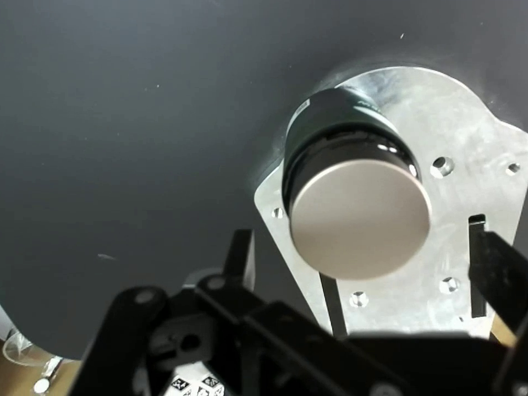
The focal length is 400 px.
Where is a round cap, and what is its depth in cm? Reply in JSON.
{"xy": [361, 205], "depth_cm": 15.3}
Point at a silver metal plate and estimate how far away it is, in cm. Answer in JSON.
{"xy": [410, 301], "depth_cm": 31.4}
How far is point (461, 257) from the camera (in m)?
0.29
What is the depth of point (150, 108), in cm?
27.4
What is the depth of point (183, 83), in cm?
26.6
